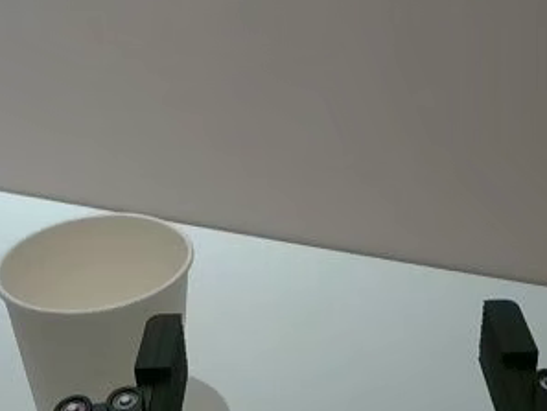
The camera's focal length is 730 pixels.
So how far away from us is the plain white paper cup located at (94, 323) in this picture? Round it.

Approximately 0.31 m

checking depth order, the spot at (196, 168) or the spot at (492, 82) nearer the camera?

The spot at (492, 82)

The spot at (262, 410) vs the spot at (81, 209): is the first one farther from the camera? Answer yes or no.

No

what is distance between the plain white paper cup located at (94, 323) and the spot at (50, 2)
Round it.

Approximately 0.33 m

Please give distance of the spot at (262, 410) from the spot at (492, 82). Round it.

Approximately 0.25 m

Is distance camera to the spot at (527, 58) smaller than 0.6 m? Answer yes or no.

Yes

Not the pixel distance, the real one: how far is the spot at (527, 58) from the spot at (124, 111)? Round it.

Approximately 0.31 m

